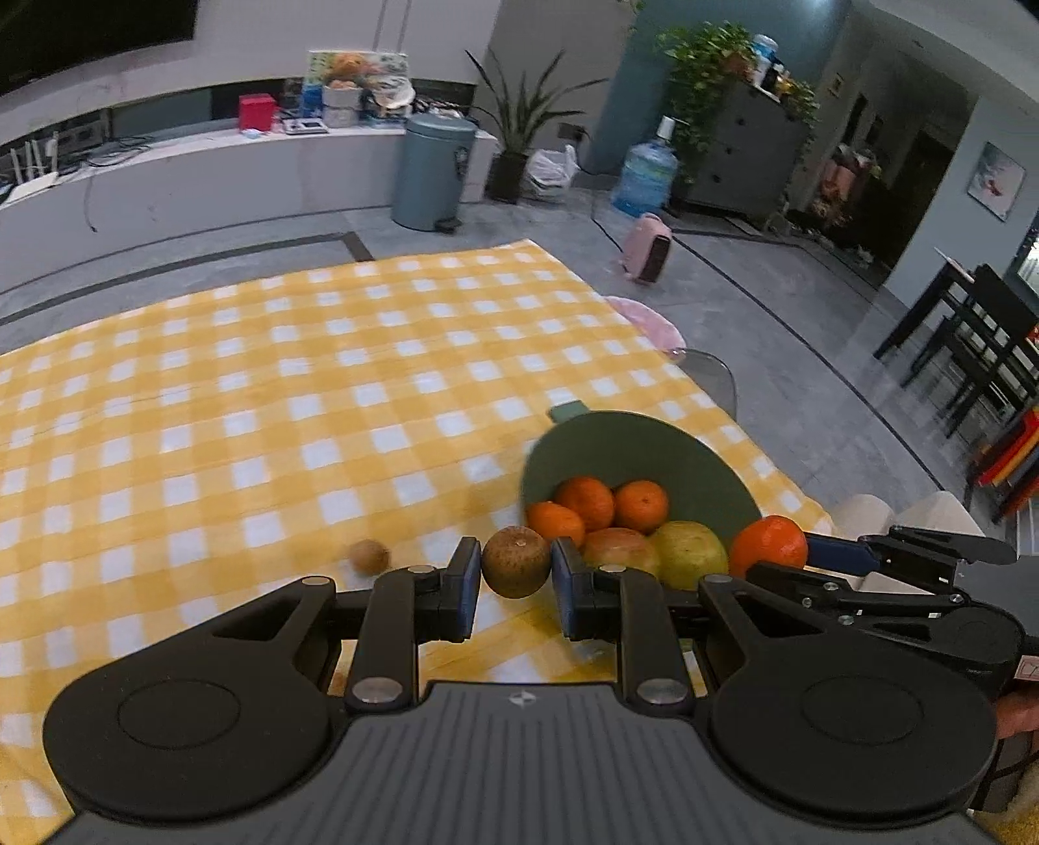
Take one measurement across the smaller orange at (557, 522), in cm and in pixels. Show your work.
Real size ≈ 4.1 cm
Opposite edges: (527, 517), (584, 528)
Apparent size = √((584 - 527)² + (528 - 517)²) = 58 px
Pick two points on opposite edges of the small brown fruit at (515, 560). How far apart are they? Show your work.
Real size ≈ 2.3 cm
Opposite edges: (515, 526), (515, 598)
Apparent size = 598 - 526 = 72 px
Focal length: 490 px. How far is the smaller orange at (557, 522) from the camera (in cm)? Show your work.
Distance = focal length × real size / apparent size = 490 × 4.1 / 58 = 34.6 cm
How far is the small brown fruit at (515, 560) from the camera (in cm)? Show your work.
Distance = focal length × real size / apparent size = 490 × 2.3 / 72 = 15.7 cm
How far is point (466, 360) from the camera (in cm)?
50.5
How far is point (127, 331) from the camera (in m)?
0.401
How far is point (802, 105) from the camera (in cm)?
237.1
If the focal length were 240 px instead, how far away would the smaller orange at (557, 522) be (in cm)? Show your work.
Distance = focal length × real size / apparent size = 240 × 4.1 / 58 = 17.0 cm
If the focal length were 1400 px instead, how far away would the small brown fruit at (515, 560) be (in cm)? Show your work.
Distance = focal length × real size / apparent size = 1400 × 2.3 / 72 = 44.7 cm
